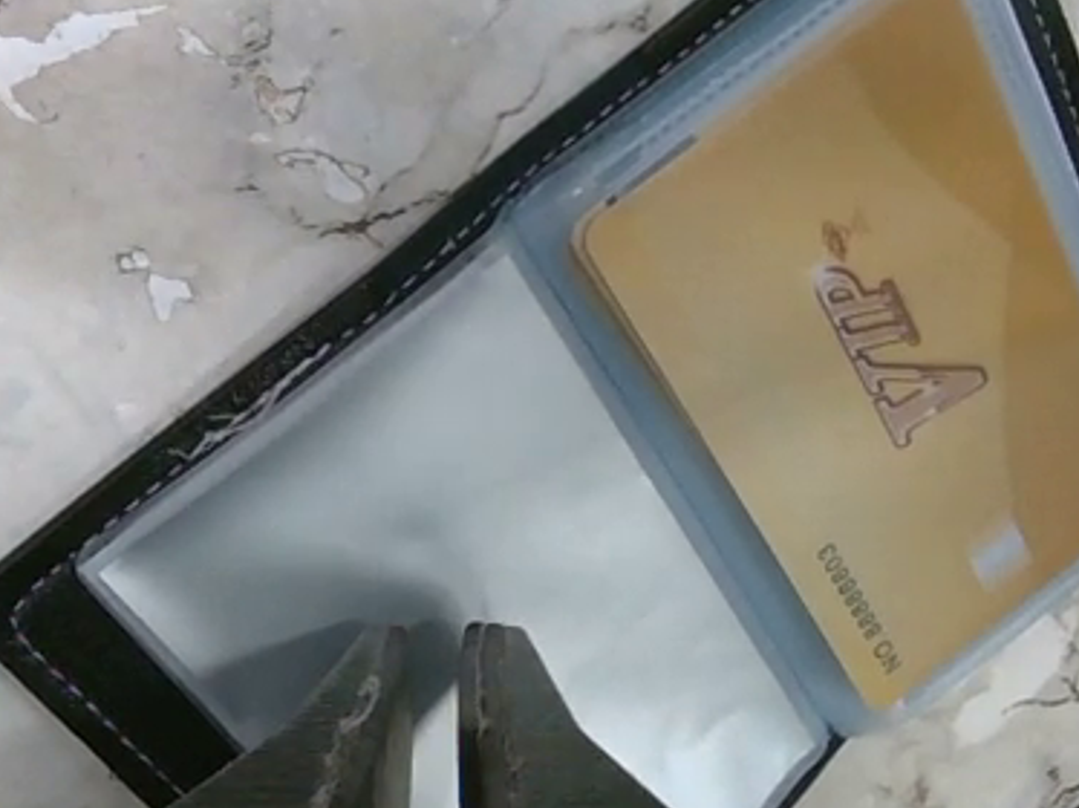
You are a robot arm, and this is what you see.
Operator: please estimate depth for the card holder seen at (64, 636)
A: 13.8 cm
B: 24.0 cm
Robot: A
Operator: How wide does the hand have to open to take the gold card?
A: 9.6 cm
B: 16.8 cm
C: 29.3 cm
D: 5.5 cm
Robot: D
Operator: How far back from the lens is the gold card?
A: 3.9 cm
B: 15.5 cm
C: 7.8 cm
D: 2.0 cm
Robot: B
